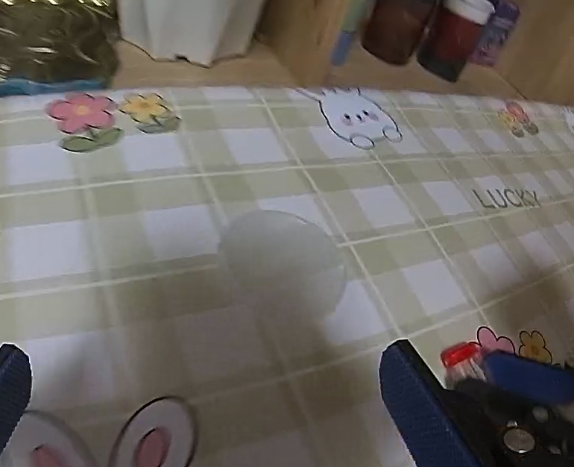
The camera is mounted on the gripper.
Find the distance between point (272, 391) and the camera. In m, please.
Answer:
0.185 metres
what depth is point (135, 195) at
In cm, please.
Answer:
22.8 centimetres
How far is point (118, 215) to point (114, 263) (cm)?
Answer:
3.0 centimetres
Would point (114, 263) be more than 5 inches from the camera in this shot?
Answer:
Yes
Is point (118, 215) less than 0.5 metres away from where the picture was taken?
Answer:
Yes
